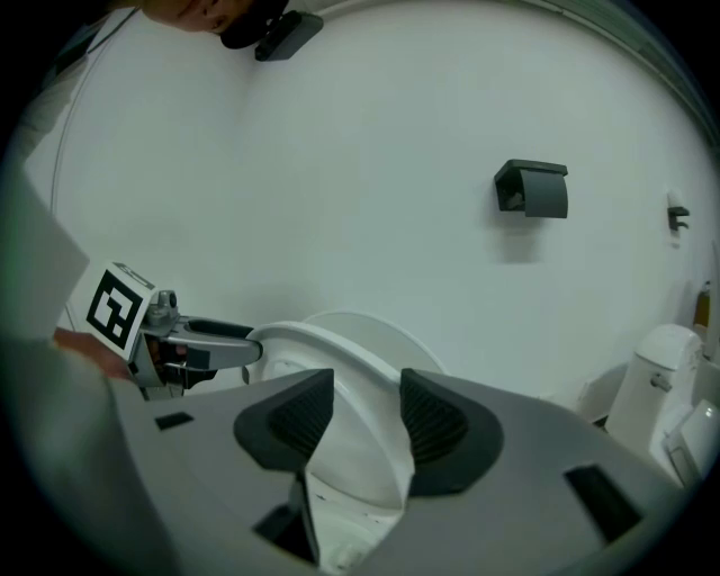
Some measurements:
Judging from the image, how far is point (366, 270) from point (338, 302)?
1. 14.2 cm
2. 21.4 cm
1. 14.2 cm
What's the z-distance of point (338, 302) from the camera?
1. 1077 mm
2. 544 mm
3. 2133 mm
2. 544 mm
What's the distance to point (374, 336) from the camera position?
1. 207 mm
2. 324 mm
1. 207 mm
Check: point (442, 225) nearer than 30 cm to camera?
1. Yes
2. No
2. No
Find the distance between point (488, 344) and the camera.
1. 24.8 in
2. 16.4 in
2. 16.4 in
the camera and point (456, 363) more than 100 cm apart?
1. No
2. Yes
1. No
